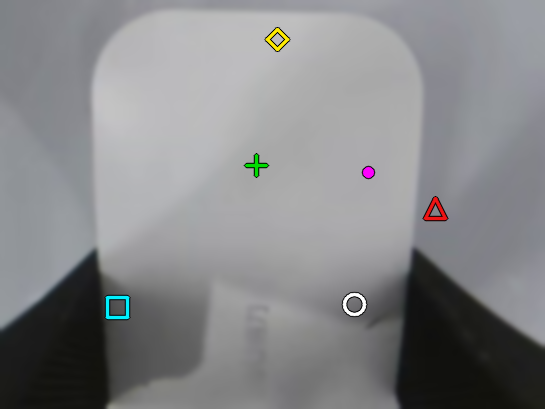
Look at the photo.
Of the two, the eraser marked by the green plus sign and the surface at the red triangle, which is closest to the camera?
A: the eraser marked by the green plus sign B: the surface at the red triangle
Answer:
A
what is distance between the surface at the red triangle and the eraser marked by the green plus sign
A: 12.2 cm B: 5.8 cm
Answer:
B
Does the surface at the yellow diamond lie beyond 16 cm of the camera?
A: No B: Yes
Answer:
A
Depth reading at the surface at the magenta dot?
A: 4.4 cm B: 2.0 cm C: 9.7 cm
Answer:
C
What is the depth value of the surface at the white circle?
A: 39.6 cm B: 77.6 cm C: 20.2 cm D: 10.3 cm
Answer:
D
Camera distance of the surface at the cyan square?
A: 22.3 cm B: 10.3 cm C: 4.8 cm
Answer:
B
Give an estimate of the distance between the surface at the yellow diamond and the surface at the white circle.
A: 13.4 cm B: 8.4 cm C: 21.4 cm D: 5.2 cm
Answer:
D
